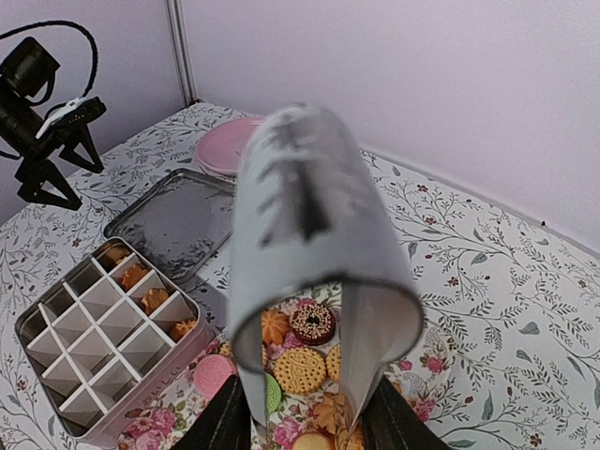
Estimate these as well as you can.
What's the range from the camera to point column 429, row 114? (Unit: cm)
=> 46.9
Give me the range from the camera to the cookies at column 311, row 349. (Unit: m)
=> 0.301
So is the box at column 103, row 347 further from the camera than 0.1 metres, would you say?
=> Yes
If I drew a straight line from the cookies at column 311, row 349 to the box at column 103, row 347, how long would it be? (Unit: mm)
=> 222
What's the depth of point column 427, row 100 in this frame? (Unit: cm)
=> 45.6
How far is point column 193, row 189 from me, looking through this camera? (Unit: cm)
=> 49.5
